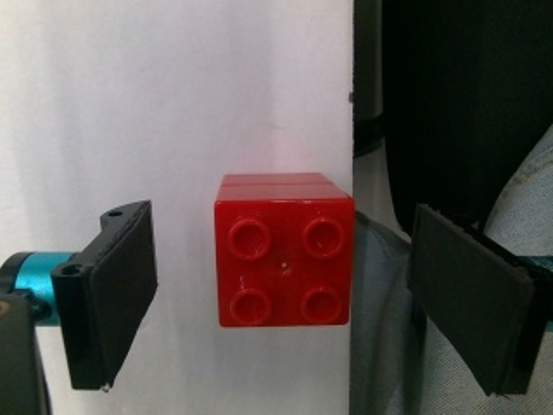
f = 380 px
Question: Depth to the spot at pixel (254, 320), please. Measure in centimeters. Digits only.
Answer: 8.3

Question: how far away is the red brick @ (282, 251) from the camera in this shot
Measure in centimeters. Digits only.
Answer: 8.2

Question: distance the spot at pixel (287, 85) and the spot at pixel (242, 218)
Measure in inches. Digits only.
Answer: 2.3

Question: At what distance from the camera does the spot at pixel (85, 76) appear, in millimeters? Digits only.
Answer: 117

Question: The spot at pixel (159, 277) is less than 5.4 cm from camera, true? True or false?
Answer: false

